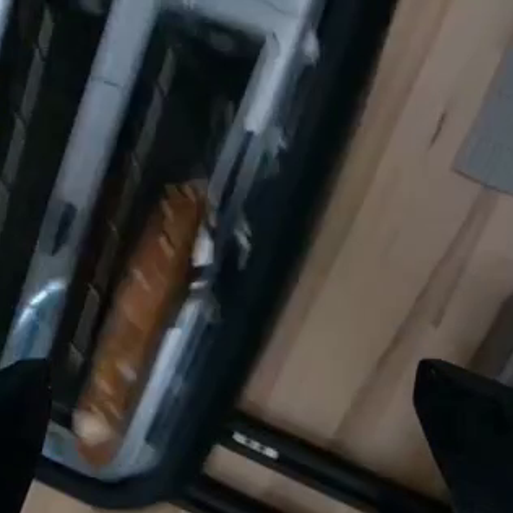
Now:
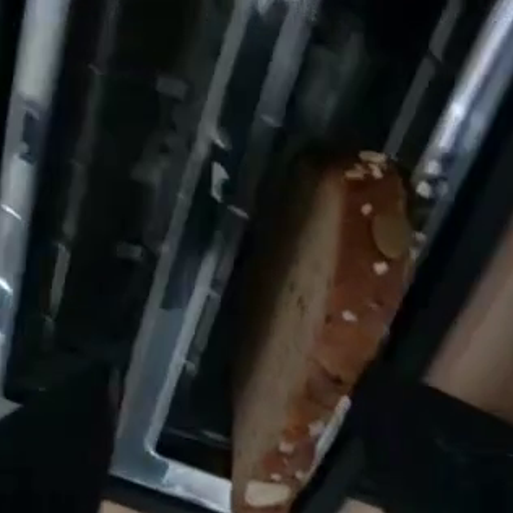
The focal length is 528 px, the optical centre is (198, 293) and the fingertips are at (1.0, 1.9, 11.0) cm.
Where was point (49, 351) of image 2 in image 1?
out of view
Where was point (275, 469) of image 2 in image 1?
[93, 400]
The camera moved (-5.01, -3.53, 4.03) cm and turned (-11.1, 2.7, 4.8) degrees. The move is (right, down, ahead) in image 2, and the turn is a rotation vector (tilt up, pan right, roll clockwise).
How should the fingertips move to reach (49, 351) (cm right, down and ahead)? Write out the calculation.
In image 1: out of view, so can't triangulate
Estimated depth ≈ 15.5 cm
Right of the camera = (x - centre x) · depth / focal length = (49 - 198) · 15.5 / 528 = -4.4 cm
Down from the camera = (y - centre y) · depth / focal length = (351 - 293) · 15.5 / 528 = 1.7 cm
From the fingertips = (right, down, depth) - fingertips = (-4.4, 1.7, 15.5) - (1.0, 1.9, 11.0) = (-5.4, -0.2, 4.5) cm
Between the fingers? no
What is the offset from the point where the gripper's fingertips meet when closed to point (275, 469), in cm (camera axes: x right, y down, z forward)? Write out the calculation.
In image 1: (93, 400)
Lens distortion: small
Corrected for the turn = (93, 400) rotated by (11.1, -2.7, -4.8) degrees = (74, 306)
Shift in x = 74 - 275 = -201 px
Pixels from centre = 74 - 198 = -124 px
Depth = (focal length · move right - pixels from centre · move ahead) / shift = (528 · (-5.01) - (-124) · 4.03) / (-201) = (-2645.28 - (-499.72)) / (-201) = -2145.56 / (-201) = 10.7 cm
Right of the camera = (x - centre x) · depth / focal length = (275 - 198) · 10.7 / 528 = 1.6 cm
Down from the camera = (y - centre y) · depth / focal length = (469 - 293) · 10.7 / 528 = 3.6 cm
From the fingertips = (right, down, depth) - fingertips = (1.6, 3.6, 10.7) - (1.0, 1.9, 11.0) = (0.6, 1.7, -0.3) cm
Between the fingers? maybe
